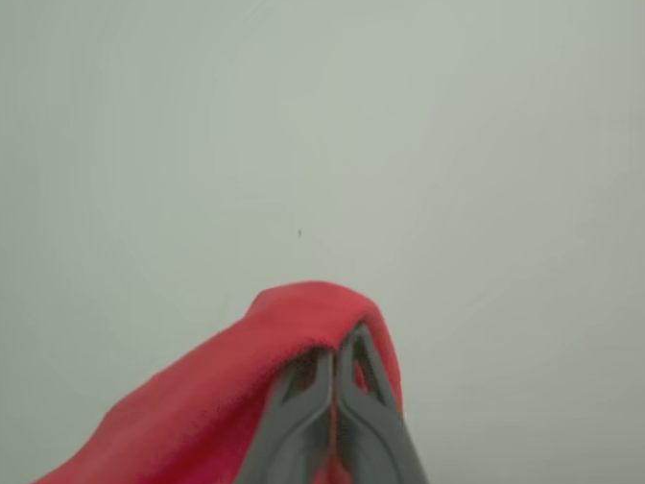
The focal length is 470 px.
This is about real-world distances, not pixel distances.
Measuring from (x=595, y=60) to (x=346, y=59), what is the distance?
0.332 m

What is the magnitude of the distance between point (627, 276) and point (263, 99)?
57.1cm

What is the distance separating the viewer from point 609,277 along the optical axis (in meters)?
0.663

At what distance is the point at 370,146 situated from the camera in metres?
0.650

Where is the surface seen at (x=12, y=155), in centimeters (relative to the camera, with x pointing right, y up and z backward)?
(-41.3, 11.4, -64.8)

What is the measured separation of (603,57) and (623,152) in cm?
12.8

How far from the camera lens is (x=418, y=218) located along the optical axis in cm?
65.8

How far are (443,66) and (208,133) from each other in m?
0.321

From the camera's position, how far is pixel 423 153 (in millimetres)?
650

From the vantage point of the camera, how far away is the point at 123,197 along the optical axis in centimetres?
65.4

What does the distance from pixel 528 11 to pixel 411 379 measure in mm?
522

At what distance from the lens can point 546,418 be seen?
2.183ft

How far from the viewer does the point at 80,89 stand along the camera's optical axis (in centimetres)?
64.2

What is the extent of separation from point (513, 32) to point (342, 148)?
0.876ft

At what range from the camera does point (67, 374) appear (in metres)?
0.675

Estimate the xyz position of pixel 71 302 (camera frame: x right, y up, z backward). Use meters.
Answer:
(-0.357, -0.085, -0.666)

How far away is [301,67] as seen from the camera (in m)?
0.641

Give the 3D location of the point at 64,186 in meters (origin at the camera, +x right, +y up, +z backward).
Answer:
(-0.348, 0.073, -0.652)
